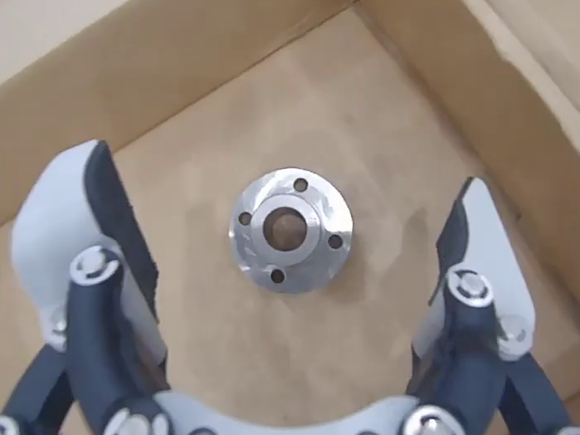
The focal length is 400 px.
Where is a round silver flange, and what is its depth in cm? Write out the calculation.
Pixel: (290, 229)
Opposite edges: (246, 188), (334, 276)
Span in pixels = √((334 − 246)² + (276 − 188)²) = 124 px
True span ≈ 5.6 cm
Depth = focal length × true span ÷ span in pixels = 400 × 5.6 ÷ 124 = 18.1 cm
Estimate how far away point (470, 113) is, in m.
0.160
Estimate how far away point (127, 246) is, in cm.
9.2
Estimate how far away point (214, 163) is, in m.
0.198
